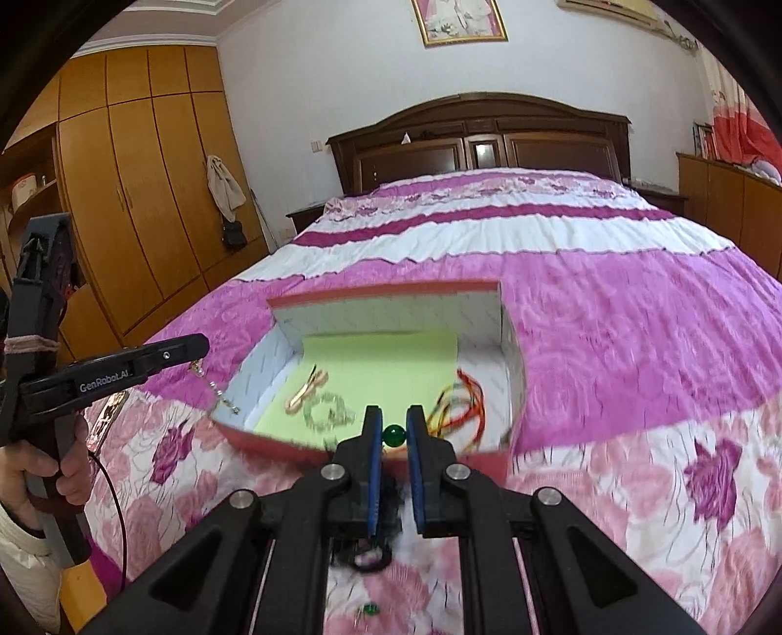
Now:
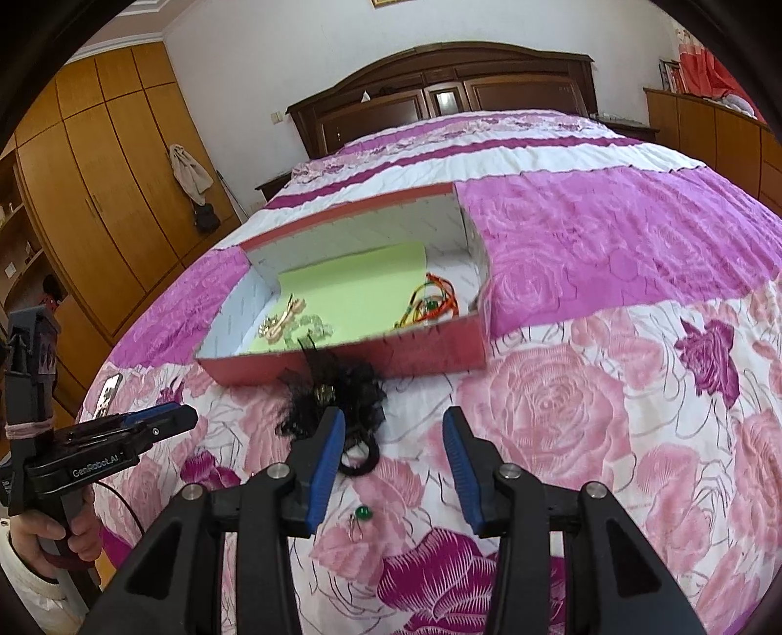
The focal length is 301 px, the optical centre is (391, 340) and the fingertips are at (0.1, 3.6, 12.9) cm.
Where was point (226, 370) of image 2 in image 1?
[241, 440]
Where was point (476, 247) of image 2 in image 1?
[511, 351]
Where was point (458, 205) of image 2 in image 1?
[499, 304]
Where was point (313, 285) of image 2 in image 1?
[338, 357]
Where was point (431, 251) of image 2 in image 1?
[463, 343]
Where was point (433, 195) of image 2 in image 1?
[476, 290]
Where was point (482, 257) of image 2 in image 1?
[517, 365]
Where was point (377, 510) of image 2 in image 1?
[384, 609]
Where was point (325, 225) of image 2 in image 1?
[359, 301]
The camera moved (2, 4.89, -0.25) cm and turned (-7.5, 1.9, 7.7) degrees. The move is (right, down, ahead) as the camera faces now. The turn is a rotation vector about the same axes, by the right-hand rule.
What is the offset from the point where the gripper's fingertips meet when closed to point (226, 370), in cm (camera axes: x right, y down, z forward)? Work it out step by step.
Match in image 1: (241, 440)
Lens distortion: too large to triangulate
Depth by eye ≈ 24.9 cm
Right of the camera ≈ -15.4 cm
Down from the camera ≈ 2.8 cm
From the fingertips = (right, down, depth) - fingertips = (-15.4, 2.8, 24.9) - (0.1, 3.6, 12.9) = (-15.5, -0.8, 12.0) cm
Between the fingers? no
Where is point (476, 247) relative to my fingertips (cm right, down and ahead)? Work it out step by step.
Match in image 1: (511, 351)
Lens distortion: too large to triangulate
Depth by eye ≈ 25.7 cm
Right of the camera ≈ 7.7 cm
Down from the camera ≈ -8.4 cm
From the fingertips = (right, down, depth) - fingertips = (7.7, -8.4, 25.7) - (0.1, 3.6, 12.9) = (7.6, -12.0, 12.8) cm
Between the fingers? no
